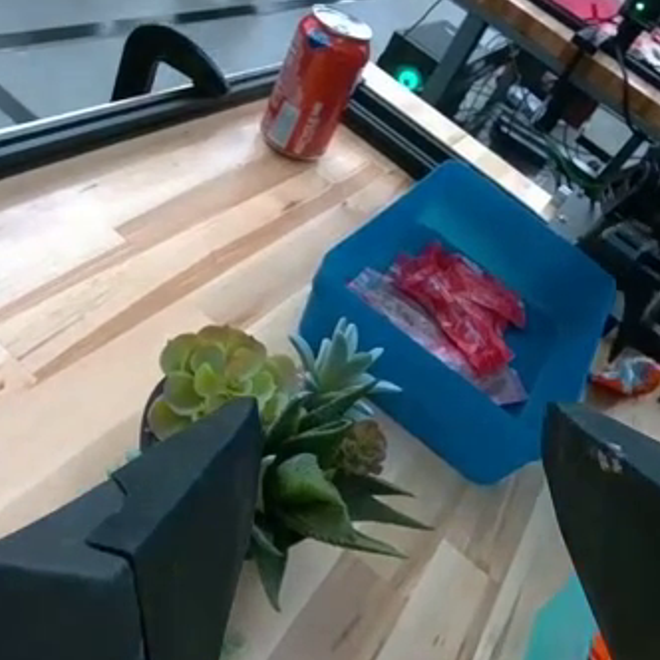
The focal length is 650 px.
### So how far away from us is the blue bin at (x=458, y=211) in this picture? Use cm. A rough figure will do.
I'd estimate 60 cm.

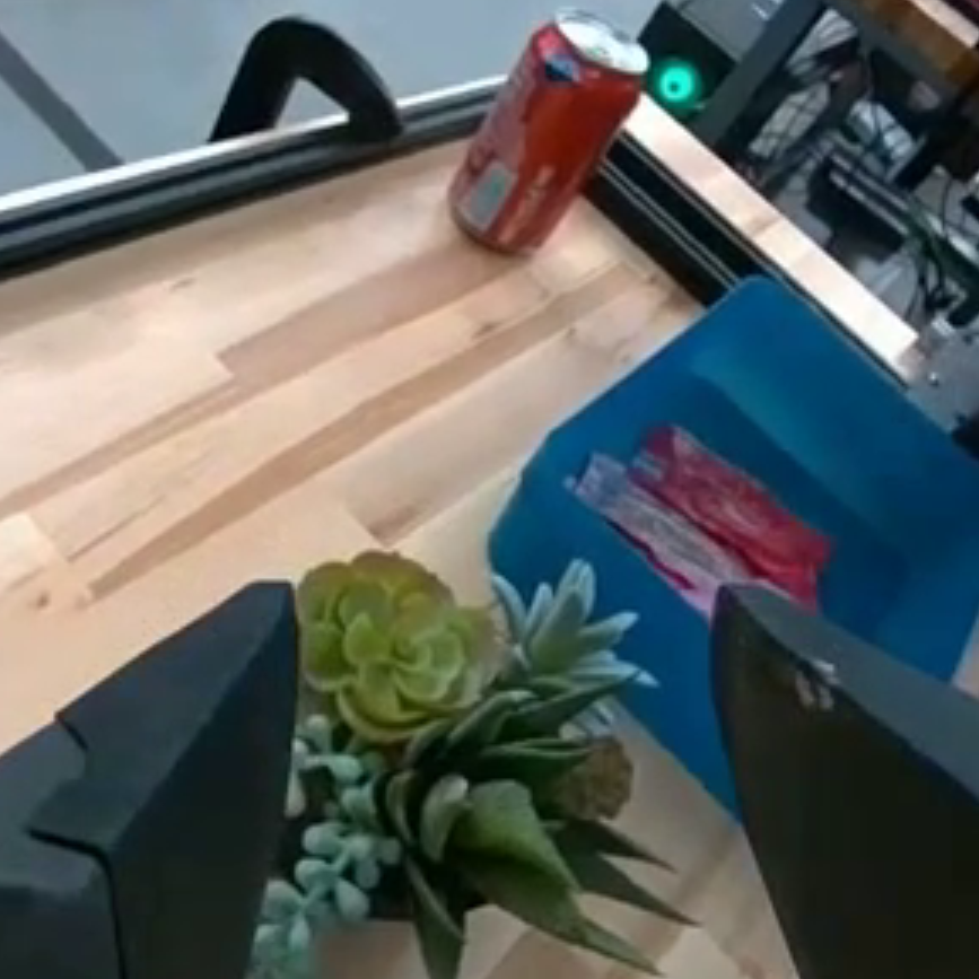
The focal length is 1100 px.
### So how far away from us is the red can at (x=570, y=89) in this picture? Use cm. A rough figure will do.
I'd estimate 55 cm.

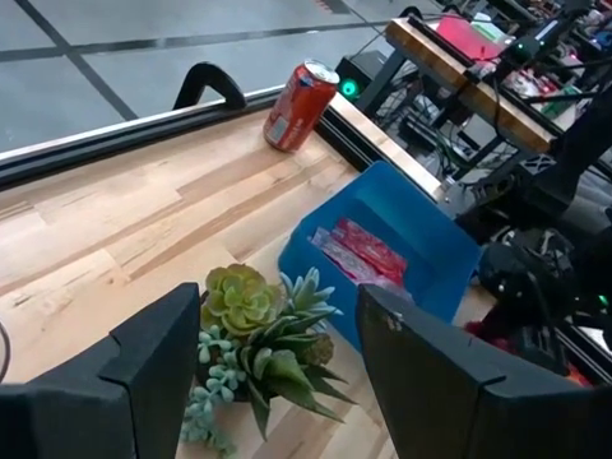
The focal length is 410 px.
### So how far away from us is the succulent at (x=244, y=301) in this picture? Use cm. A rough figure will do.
I'd estimate 32 cm.

